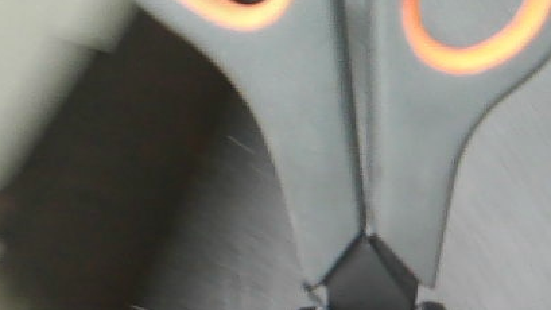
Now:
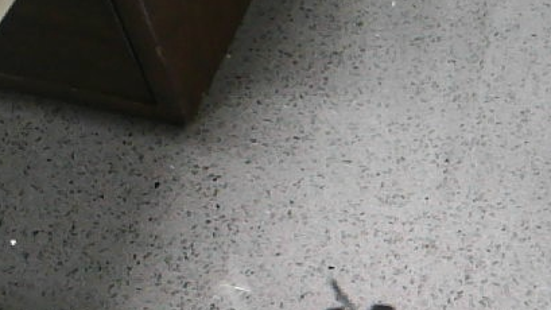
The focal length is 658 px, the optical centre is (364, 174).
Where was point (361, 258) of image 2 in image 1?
out of view
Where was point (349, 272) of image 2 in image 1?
out of view
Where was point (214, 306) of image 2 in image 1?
out of view
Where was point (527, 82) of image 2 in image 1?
out of view
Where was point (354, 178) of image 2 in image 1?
out of view
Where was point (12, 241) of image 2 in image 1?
out of view
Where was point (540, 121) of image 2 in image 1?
out of view
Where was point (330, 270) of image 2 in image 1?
out of view
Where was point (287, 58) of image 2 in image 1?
out of view
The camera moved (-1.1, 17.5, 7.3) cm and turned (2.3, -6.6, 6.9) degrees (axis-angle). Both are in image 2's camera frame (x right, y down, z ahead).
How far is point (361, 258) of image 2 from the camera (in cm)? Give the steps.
Same point in image 1: out of view, so can't triangulate
Depth ≈ 28.4 cm
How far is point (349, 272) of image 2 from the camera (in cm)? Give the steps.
Same point in image 1: out of view, so can't triangulate
Depth ≈ 28.1 cm
